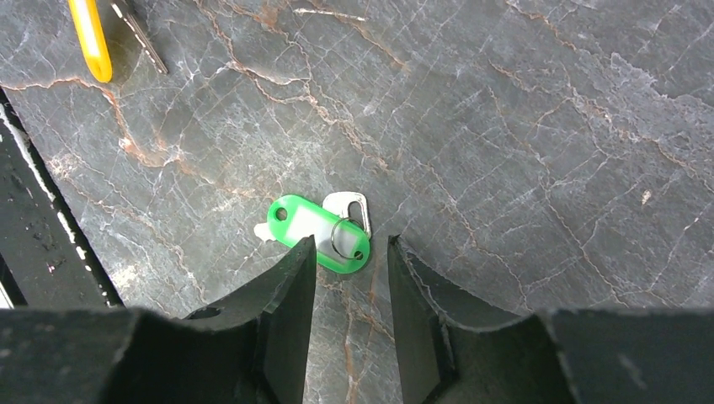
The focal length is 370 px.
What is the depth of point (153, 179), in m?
0.174
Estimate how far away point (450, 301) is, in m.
0.082
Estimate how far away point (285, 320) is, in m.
0.082
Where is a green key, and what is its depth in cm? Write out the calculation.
Position in the image: (298, 219)
Edges: (270, 209), (368, 258)
Size in the image = √((368 − 270)² + (258 − 209)²) = 110 px
Actual size ≈ 4.9 cm
Depth = focal length × actual size ÷ size in the image = 370 × 4.9 ÷ 110 = 16.5 cm
